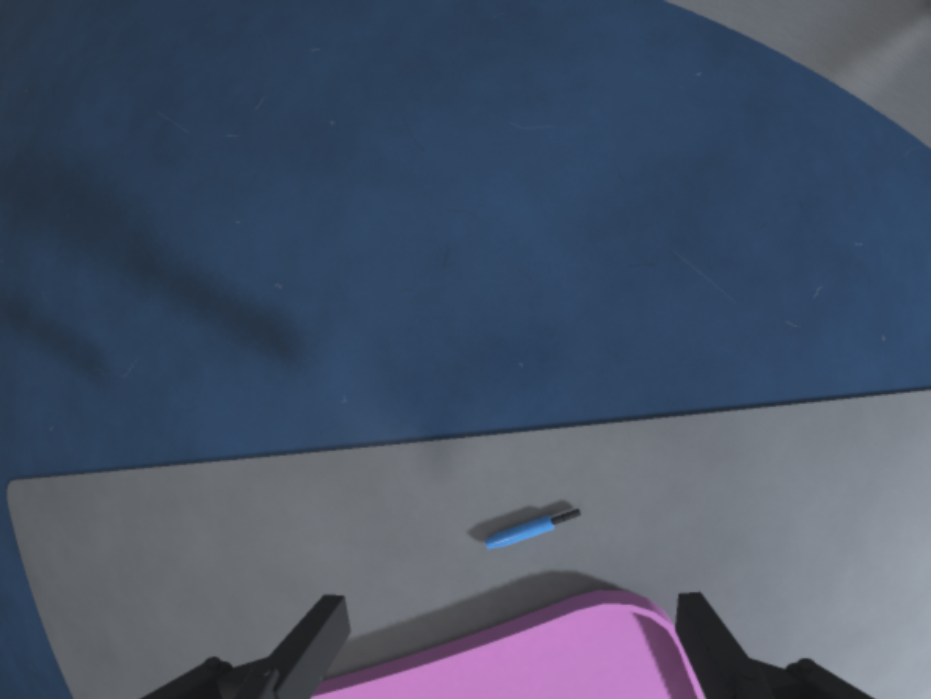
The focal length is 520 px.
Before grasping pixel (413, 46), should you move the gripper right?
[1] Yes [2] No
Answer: 2
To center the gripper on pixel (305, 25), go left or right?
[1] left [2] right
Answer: 1
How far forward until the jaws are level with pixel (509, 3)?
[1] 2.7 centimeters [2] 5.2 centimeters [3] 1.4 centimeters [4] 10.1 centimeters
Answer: 4
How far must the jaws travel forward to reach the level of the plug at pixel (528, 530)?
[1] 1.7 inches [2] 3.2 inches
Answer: 2
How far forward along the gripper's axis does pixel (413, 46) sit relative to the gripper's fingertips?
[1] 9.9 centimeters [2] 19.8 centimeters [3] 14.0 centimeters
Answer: 1
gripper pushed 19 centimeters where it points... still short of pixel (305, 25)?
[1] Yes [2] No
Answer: 2
